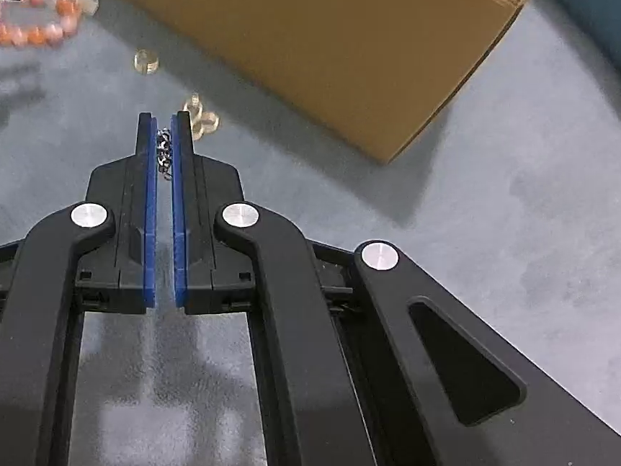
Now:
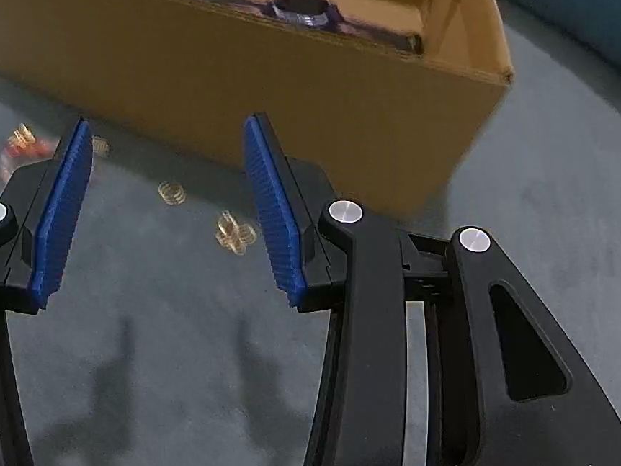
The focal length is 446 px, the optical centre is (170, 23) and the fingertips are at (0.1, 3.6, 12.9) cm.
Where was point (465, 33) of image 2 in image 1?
out of view
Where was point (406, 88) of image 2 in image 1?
out of view
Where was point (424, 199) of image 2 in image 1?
[410, 139]
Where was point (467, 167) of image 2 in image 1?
[462, 128]
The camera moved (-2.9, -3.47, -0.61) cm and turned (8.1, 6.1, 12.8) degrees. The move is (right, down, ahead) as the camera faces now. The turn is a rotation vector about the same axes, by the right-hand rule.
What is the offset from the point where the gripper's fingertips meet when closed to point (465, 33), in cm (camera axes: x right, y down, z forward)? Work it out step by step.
Match in image 1: out of view, so can't triangulate
Estimated depth: about 19.3 cm
Right of the camera: about 15.1 cm
Down from the camera: about 0.5 cm
From the fingertips = (right, down, depth) - fingertips = (15.1, 0.5, 19.3) - (0.1, 3.6, 12.9) = (15.0, -3.1, 6.4) cm
Between the fingers? no
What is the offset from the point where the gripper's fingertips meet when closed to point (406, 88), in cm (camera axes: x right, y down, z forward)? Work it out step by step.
Match in image 1: out of view, so can't triangulate
Estimated depth: about 15.1 cm
Right of the camera: about 8.9 cm
Down from the camera: about 2.5 cm
From the fingertips = (right, down, depth) - fingertips = (8.9, 2.5, 15.1) - (0.1, 3.6, 12.9) = (8.8, -1.1, 2.2) cm
Between the fingers? no
